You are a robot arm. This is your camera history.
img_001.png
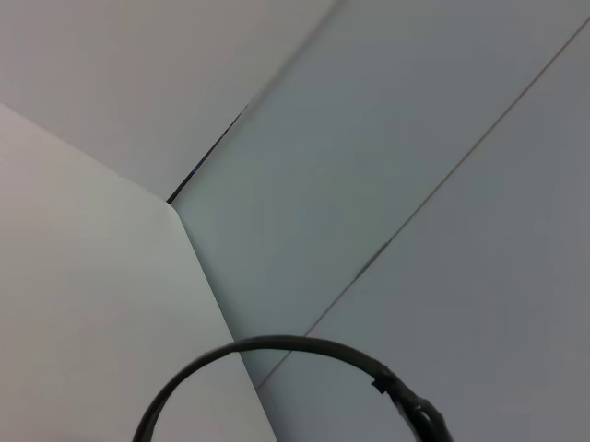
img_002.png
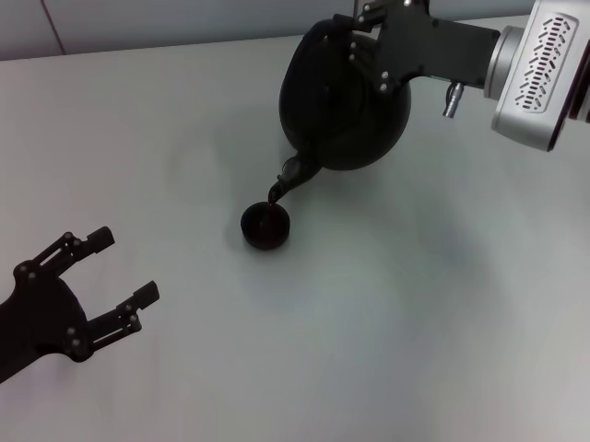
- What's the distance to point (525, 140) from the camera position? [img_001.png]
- Somewhere near 19.1 inches.
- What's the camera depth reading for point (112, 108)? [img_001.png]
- Approximately 29.4 inches.
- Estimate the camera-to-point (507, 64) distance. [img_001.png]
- Point (507, 64) sits about 21.1 inches away.
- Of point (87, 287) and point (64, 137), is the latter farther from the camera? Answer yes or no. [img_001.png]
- Yes
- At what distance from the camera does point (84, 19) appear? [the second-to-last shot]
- I'd estimate 26.8 inches.
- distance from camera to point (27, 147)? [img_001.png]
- Estimated at 25.4 inches.
